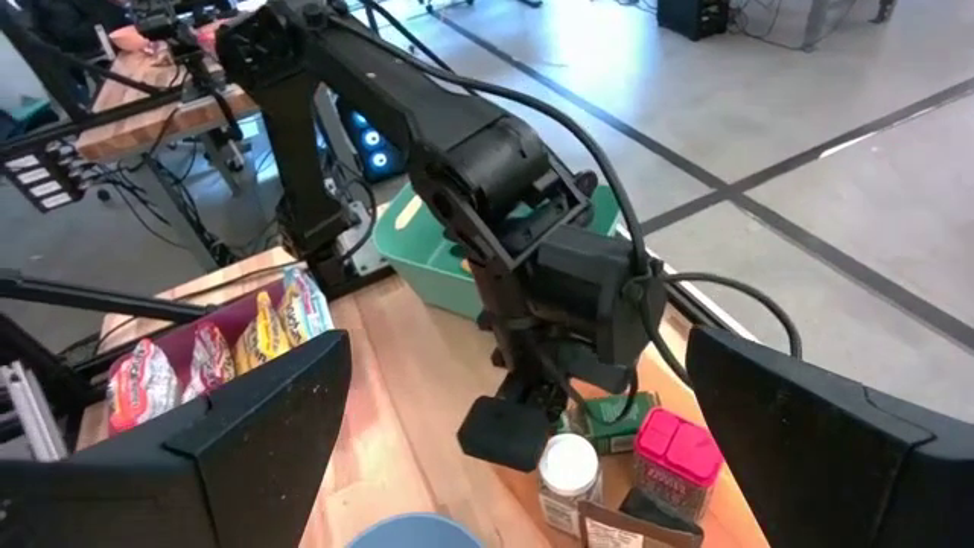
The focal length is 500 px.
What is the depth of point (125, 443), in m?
0.061
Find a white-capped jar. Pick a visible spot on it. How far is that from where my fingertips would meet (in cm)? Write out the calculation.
Where the fingertips would meet: pixel (533, 354), depth ≈ 10.9 cm
White-capped jar: pixel (569, 471), depth ≈ 37.4 cm
Ahead = object depth - fingertip depth = 37.4 - 10.9 = 26.5 cm
Right of the fingertips ≈ 5.4 cm
Down from the fingertips ≈ 13.3 cm
Total distance = √(ahead² + right² + down²) = √(26.5² + 5.4² + 13.3²) = 30.1 cm
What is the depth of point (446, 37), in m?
4.036
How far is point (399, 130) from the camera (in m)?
0.313
